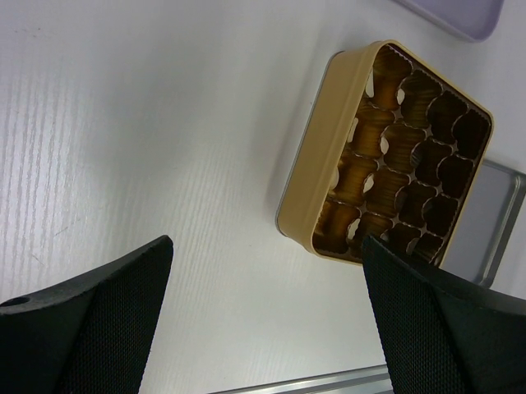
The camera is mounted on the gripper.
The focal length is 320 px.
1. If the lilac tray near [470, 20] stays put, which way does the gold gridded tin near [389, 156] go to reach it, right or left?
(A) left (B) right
B
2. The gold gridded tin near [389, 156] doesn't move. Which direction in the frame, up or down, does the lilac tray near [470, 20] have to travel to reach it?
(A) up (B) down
B
